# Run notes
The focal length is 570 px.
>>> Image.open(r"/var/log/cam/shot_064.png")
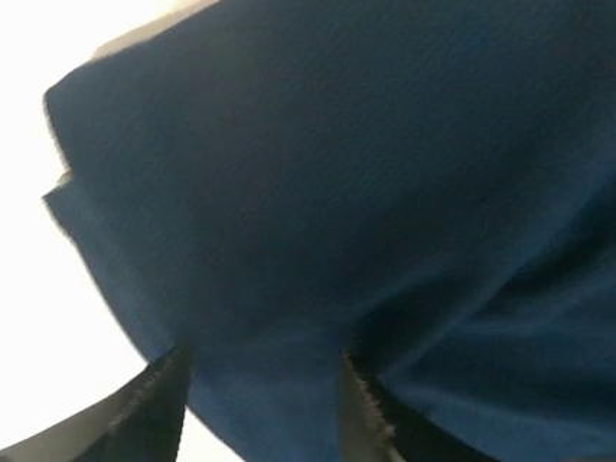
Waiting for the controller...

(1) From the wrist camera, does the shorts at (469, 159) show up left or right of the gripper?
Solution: Right
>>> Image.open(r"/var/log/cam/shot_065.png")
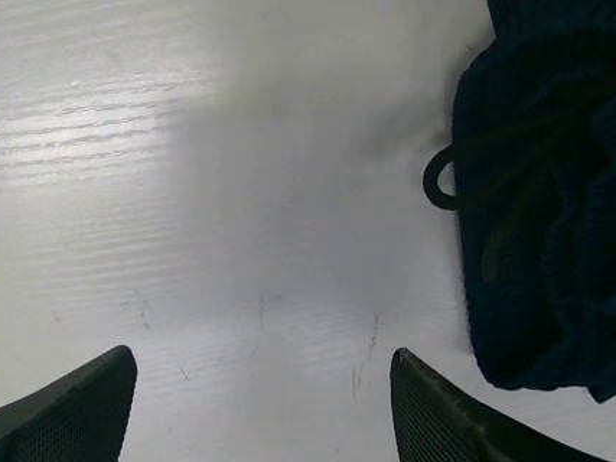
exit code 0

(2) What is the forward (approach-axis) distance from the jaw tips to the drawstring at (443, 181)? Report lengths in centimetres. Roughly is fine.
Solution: 11 cm
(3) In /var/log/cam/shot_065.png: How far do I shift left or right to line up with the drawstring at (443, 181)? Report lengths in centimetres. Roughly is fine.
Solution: Right 7 cm
